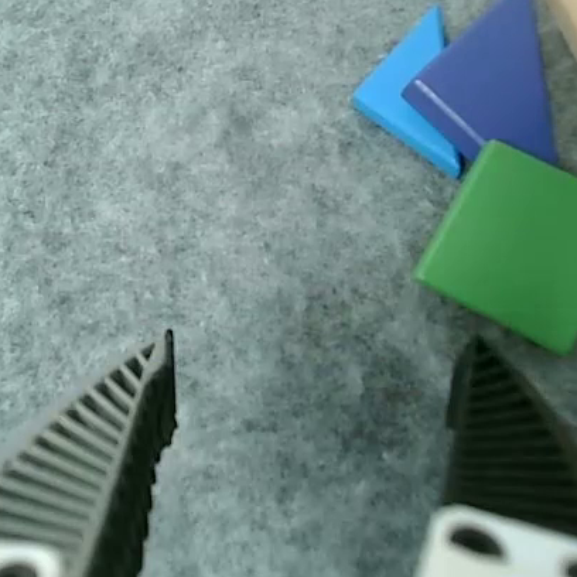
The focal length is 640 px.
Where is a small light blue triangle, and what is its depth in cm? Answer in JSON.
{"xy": [376, 98], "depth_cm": 14.8}
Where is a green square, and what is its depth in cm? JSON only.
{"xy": [528, 248], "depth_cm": 12.2}
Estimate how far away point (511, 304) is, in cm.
12.1
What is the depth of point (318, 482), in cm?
13.0
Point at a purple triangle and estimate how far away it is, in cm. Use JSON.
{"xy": [481, 91], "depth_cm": 13.7}
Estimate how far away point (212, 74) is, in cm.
17.6
